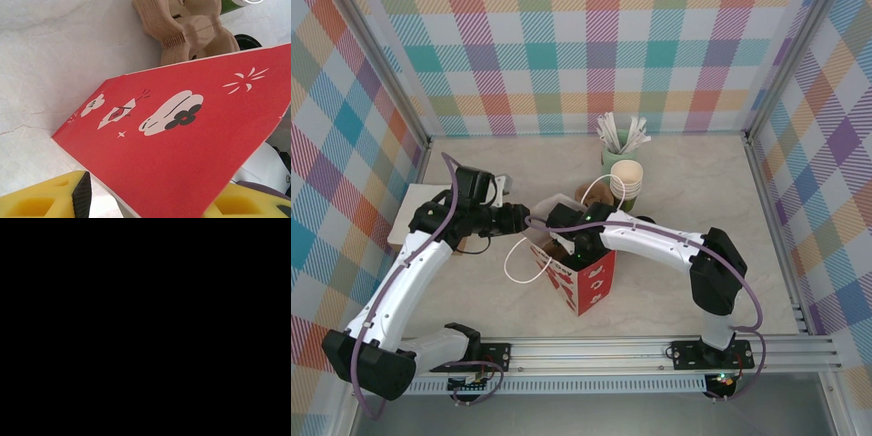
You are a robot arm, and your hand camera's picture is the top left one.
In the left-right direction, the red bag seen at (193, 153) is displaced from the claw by 0.8 in right.
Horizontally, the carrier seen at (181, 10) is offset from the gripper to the right.
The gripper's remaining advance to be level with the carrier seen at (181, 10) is 11.4 in.
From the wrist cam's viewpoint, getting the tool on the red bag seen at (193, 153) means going up.
